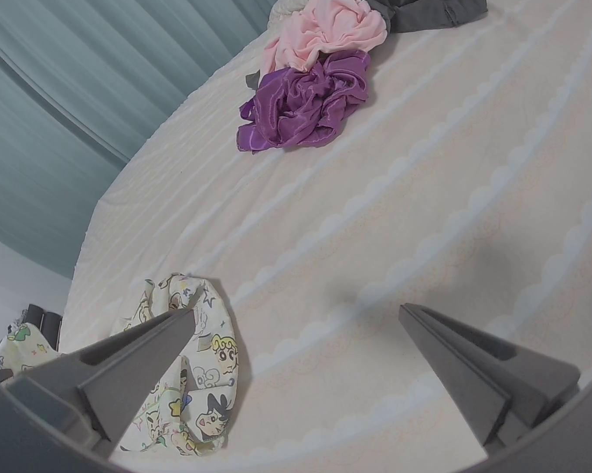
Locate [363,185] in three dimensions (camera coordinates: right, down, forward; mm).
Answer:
(67, -49, 213)

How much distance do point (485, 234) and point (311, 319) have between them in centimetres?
15.1

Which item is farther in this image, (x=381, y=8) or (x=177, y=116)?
(x=177, y=116)

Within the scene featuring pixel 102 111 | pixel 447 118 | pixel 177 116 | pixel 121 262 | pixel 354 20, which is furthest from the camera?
pixel 102 111

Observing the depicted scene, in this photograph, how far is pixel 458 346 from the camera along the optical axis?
0.06m

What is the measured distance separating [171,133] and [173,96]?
675mm

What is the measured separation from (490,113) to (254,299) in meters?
0.30

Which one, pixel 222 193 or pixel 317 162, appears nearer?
pixel 317 162

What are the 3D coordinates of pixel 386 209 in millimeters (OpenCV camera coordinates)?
(80, -22, 191)

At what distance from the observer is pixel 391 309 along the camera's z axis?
15.8cm

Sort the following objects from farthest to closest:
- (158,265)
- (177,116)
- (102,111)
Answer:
(102,111)
(177,116)
(158,265)

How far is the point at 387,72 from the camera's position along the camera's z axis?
260mm

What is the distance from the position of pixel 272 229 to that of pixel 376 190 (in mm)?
118

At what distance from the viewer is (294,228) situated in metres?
0.24

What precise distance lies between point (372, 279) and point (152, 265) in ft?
1.22

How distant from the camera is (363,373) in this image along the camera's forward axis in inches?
5.88

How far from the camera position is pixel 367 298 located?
17.1cm

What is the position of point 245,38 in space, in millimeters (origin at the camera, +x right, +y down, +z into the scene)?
(-311, -1199, 1045)

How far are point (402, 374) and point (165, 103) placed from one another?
5.363 feet

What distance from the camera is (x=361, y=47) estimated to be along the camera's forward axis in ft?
0.79

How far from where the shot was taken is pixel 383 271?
17.3 cm

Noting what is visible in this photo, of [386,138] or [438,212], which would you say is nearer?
[438,212]

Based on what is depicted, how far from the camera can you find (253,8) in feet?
3.19
